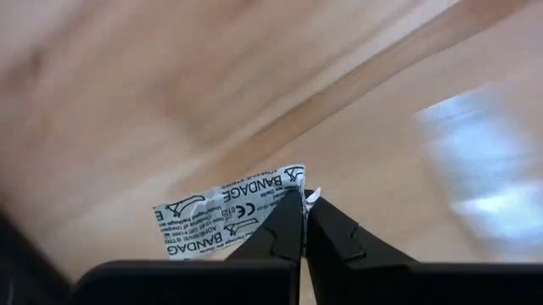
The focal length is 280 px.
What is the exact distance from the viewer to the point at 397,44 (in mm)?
108

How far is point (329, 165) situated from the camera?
0.407 ft

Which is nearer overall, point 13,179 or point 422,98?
point 422,98

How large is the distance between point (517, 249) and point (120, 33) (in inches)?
8.12

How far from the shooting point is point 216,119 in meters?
0.120

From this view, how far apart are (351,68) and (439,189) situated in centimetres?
6.9

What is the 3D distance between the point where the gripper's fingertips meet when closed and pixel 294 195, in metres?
0.016

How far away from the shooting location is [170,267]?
35mm

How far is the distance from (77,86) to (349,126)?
120mm

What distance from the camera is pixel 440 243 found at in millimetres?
134

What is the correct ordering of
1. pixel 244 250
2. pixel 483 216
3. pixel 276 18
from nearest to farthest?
pixel 244 250, pixel 276 18, pixel 483 216

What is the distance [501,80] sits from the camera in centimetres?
11.0

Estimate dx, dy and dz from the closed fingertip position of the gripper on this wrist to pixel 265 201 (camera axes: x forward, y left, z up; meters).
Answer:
(-0.008, 0.013, 0.002)

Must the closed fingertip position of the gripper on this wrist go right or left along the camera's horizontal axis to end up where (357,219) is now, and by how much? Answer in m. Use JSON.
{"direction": "right", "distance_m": 0.030}

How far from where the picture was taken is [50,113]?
4.86 inches

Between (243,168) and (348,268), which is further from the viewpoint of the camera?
(243,168)

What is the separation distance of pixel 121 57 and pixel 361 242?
0.380 ft

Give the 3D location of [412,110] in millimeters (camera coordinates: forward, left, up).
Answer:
(115, -59, 19)

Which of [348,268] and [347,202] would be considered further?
[347,202]

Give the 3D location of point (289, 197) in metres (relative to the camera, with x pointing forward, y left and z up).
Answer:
(0.093, -0.006, -0.014)

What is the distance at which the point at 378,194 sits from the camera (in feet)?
0.418

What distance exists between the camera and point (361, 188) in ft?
0.416

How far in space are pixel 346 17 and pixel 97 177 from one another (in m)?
0.133

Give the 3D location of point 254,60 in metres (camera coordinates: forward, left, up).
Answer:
(0.112, 0.008, 0.039)

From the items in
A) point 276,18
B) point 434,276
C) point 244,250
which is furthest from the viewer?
point 276,18

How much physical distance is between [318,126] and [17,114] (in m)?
0.137

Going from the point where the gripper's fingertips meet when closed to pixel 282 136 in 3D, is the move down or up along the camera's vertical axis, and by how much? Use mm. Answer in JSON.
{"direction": "up", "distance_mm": 27}
